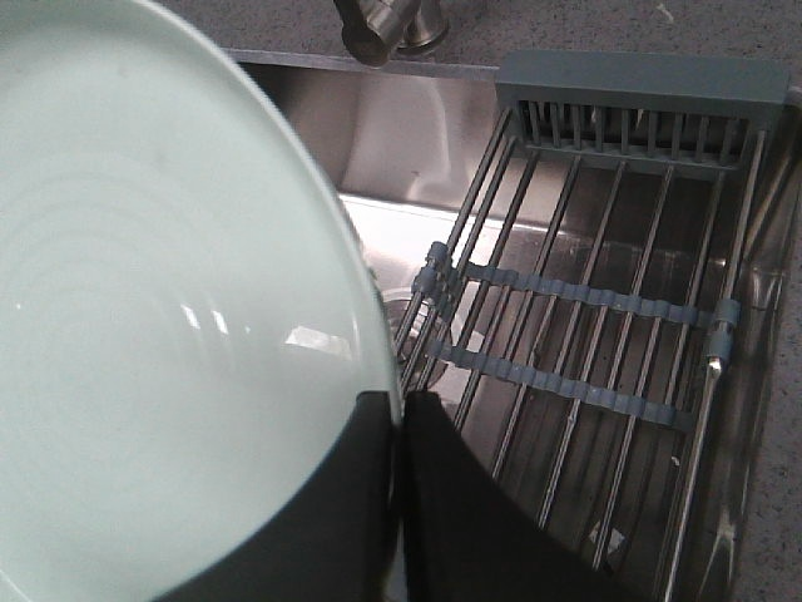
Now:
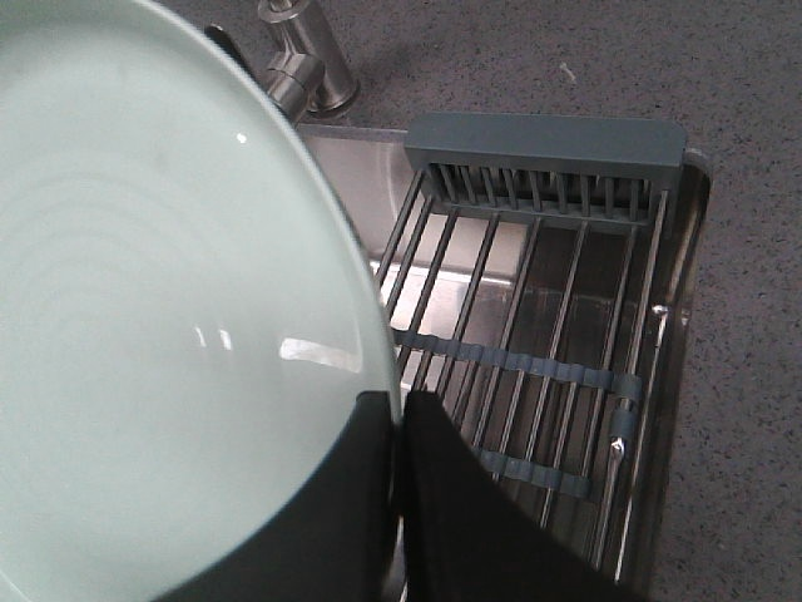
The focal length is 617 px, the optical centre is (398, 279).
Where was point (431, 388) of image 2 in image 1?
[511, 316]
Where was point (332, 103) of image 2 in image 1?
[421, 40]
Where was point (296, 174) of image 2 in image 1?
moved
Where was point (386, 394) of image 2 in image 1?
on the gripper
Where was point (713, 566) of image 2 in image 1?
out of view
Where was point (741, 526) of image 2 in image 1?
out of view
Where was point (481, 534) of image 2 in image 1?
on the gripper
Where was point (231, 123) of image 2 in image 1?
moved
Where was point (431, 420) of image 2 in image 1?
on the gripper
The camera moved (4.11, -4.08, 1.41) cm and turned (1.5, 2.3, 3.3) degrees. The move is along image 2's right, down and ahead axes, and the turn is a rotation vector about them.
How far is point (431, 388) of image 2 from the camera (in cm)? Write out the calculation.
In image 1: (511, 316)
Lens distortion: small
Without the rotation = (511, 316) rotated by (-1.5, -2.3, -3.3) degrees = (488, 326)
Parallax in y = 326 - 388 = -62 px
Pixels from centre = 326 - 279 = 47 px
Depth = (focal length * move down - pixels from centre * move ahead) / parallax = (617 * (-4.08) - 47 * 1.41) / (-62) = (-2517.36 - 66.27) / (-62) = -2583.63 / (-62) = 41.7 cm
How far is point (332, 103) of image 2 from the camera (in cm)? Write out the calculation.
In image 1: (421, 40)
Lens distortion: small
Without the rotation = (421, 40) rotated by (-1.5, -2.3, -3.3) degrees = (383, 58)
Parallax in x = 383 - 332 = 51 px
Pixels from centre = 383 - 398 = -15 px
Depth = (focal length * move right - pixels from centre * move ahead) / parallax = (617 * 4.11 - (-15) * 1.41) / 51 = (2535.87 - (-21.15)) / 51 = 2557.02 / 51 = 50.1 cm
